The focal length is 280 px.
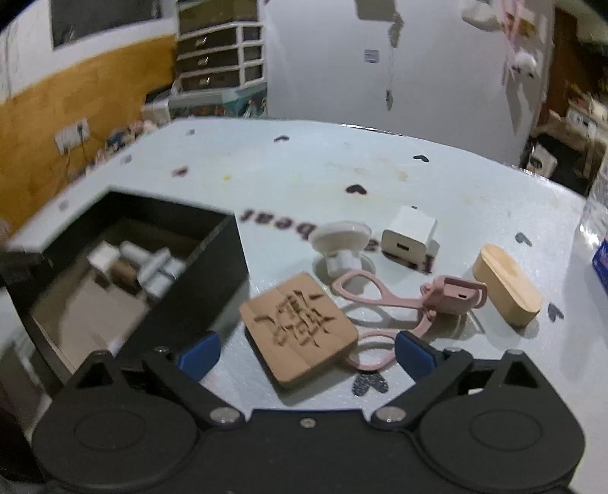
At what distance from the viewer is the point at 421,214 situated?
0.275 metres

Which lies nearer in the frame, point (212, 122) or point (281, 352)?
point (281, 352)

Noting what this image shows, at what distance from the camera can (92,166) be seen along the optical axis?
0.868 metres

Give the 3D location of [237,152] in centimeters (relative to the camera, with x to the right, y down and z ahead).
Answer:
(-12.9, -19.7, 46.3)

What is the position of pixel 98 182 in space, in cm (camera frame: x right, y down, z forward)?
(-43.0, -16.5, 43.9)

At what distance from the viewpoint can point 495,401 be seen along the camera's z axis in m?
0.052

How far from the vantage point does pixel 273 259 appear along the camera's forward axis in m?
0.273

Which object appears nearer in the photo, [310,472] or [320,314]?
[310,472]

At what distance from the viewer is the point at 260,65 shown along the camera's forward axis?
0.993 m

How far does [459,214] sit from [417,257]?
0.410ft

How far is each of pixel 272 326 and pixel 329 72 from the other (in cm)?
112.8

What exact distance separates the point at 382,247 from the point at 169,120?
3.944ft

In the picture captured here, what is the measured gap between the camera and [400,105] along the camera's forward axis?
94.3cm

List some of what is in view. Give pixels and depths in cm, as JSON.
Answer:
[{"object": "white suction cup", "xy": [342, 243], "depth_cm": 23.3}, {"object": "oval wooden block", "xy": [507, 290], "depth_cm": 20.4}, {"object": "carved wooden square", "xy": [300, 326], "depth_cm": 19.6}, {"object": "white charger", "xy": [409, 236], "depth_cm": 25.2}, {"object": "box", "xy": [198, 304], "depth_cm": 19.5}]

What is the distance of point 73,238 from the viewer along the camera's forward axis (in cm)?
23.4

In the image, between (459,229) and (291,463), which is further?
(459,229)

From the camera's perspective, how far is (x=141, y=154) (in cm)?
51.7

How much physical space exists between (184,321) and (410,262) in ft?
0.680
